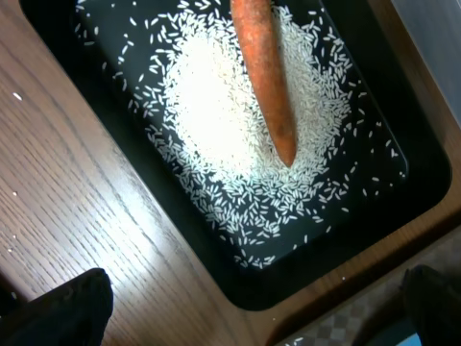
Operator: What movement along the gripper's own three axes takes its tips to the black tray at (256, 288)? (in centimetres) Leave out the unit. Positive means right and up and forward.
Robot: (0.1, -12.1, 11.4)
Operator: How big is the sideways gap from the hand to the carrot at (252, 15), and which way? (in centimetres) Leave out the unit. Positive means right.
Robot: -0.2
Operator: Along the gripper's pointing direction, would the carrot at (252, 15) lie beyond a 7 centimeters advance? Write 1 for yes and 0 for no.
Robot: 1
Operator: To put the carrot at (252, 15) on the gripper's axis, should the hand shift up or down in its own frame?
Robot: up
